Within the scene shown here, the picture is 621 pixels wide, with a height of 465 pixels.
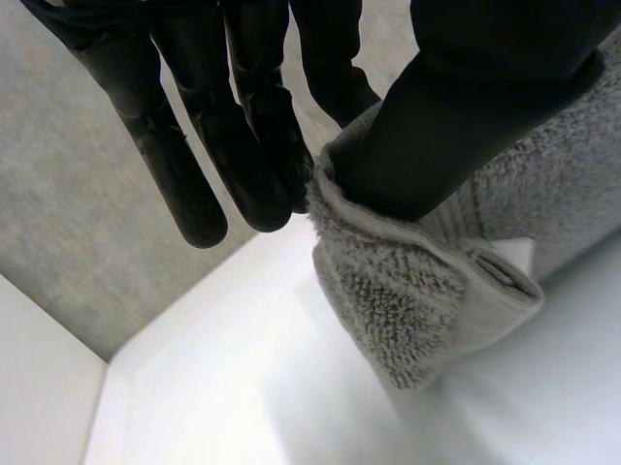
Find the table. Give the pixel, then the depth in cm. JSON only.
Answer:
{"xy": [243, 387], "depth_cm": 36.8}

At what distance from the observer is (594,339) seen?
0.680ft

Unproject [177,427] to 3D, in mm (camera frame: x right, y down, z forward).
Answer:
(-134, 193, 378)

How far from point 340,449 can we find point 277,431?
0.213ft

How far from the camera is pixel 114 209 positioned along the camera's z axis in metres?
0.64

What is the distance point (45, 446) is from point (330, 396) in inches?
13.97

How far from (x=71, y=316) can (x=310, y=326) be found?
1.610 ft

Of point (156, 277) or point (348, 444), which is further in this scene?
point (156, 277)

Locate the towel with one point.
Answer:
(408, 301)

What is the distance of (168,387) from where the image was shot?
45.7 centimetres

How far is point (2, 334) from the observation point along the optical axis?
0.49 meters

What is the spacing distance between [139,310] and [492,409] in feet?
2.07

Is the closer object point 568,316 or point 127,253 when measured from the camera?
point 568,316

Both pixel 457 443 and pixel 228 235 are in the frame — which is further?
pixel 228 235

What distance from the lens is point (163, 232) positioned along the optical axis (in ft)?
2.22

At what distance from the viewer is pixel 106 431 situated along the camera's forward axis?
1.528ft

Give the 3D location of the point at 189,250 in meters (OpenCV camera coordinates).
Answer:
(-0.224, 0.027, 0.701)

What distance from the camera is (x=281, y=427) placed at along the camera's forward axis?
296 mm

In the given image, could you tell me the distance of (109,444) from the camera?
1.433 feet
